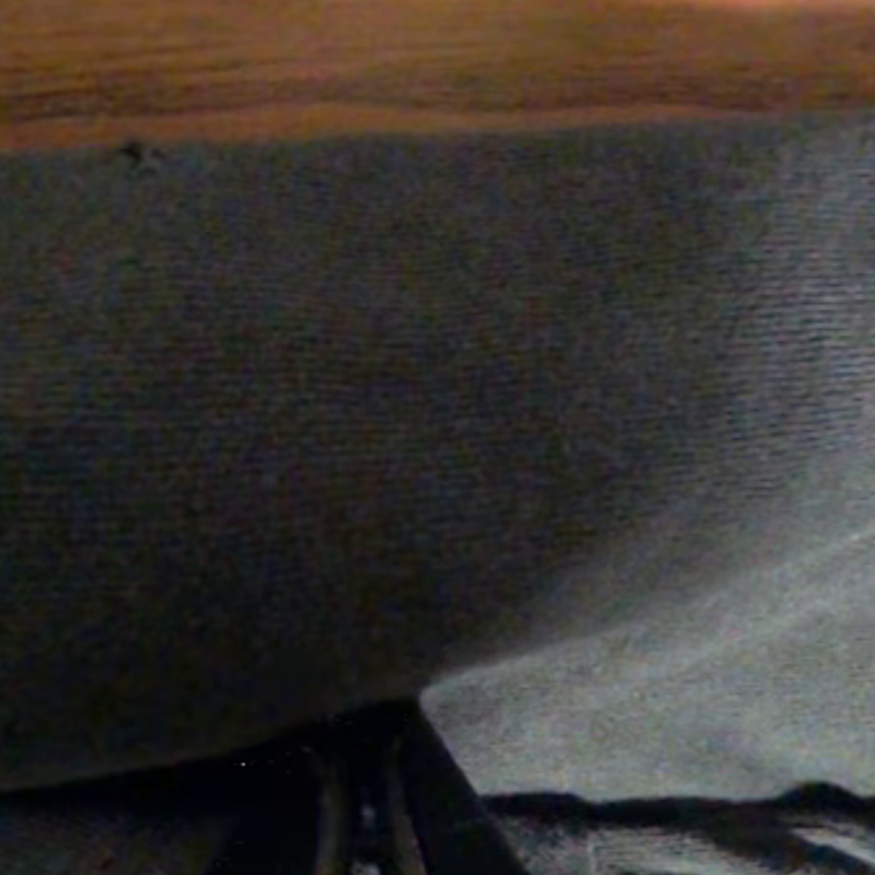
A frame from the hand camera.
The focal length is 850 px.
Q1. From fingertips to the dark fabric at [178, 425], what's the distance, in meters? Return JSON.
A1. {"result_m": 0.05}

